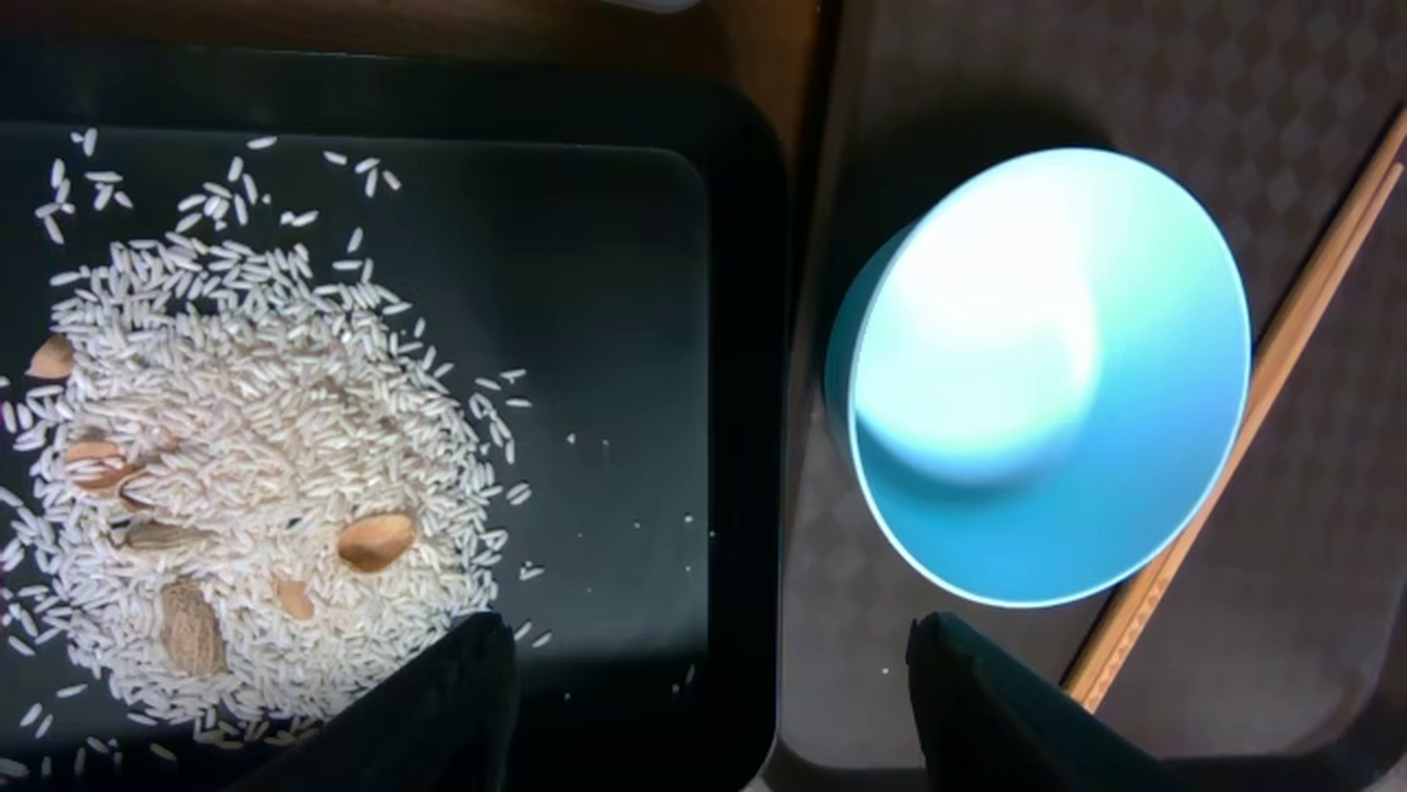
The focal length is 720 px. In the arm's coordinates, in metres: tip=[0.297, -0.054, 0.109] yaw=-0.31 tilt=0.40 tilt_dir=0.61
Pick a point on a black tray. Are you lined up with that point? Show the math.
Black tray: pixel (579, 234)
Going straight down, the gripper lands at: (607, 457)
Gap right in the picture ≈ -0.007 m
Gap up in the picture ≈ 0.063 m
Picture right, in the arm's axes = (cos(yaw), sin(yaw)) = (cos(-0.31), sin(-0.31)) = (0.952, -0.305)
Picture up, in the arm's axes = (-sin(yaw), cos(yaw)) = (0.305, 0.952)
Move = gap right × picture right + gap up × picture up = -0.007 × (0.952, -0.305) + 0.063 × (0.305, 0.952) = (0.013, 0.062) m
New position = tip + move = (0.297, -0.054) + (0.013, 0.062) = (0.310, 0.008) m
Length of the move = √(0.013² + 0.062²) = 0.063 m
Lined up (within 0.02 m)? 0.063 ≥ 0.02, so no
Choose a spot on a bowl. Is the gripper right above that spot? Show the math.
Bowl: pixel (1038, 355)
Going straight down, the gripper lands at: (607, 457)
Gap right in the picture ≈ 0.139 m
Gap up in the picture ≈ 0.028 m
Picture right, in the arm's axes = (cos(yaw), sin(yaw)) = (cos(-0.31), sin(-0.31)) = (0.952, -0.305)
Picture up, in the arm's axes = (-sin(yaw), cos(yaw)) = (0.305, 0.952)
Move = gap right × picture right + gap up × picture up = 0.139 × (0.952, -0.305) + 0.028 × (0.305, 0.952) = (0.141, -0.016) m
New position = tip + move = (0.297, -0.054) + (0.141, -0.016) = (0.438, -0.070) m
Length of the move = √(0.141² + (-0.016)²) = 0.142 m
Lined up (within 0.02 m)? 0.142 ≥ 0.02, so no
